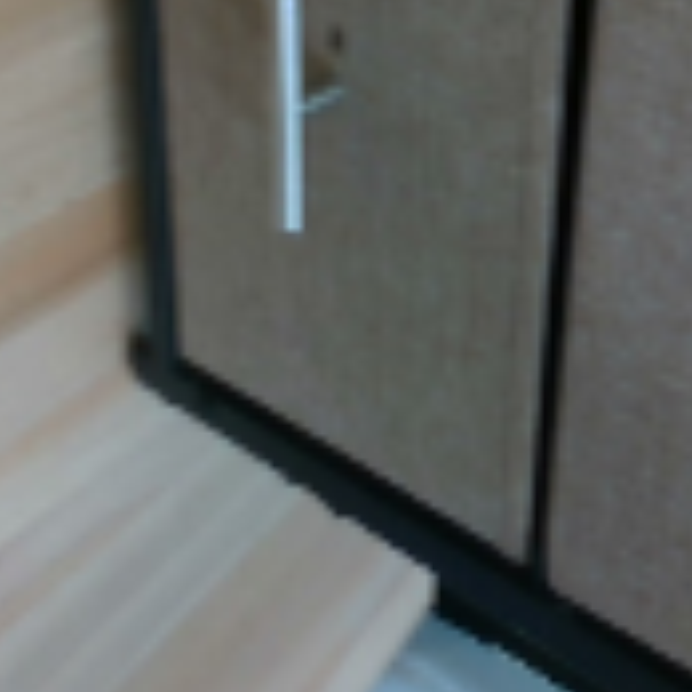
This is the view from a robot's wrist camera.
1. Is it more than 100 cm from the camera to the surface at 234,322? (yes/no)
No.
2. For the bar handle and the surface at 346,632, whose distance to the camera is larger? Reply in plain English.
Comparing how far the bar handle and the surface at 346,632 are from the camera, the farther is the surface at 346,632.
3. What's the camera depth reading for the surface at 369,513 (cm)? Reply in plain English.
The depth at the surface at 369,513 is 44 cm.
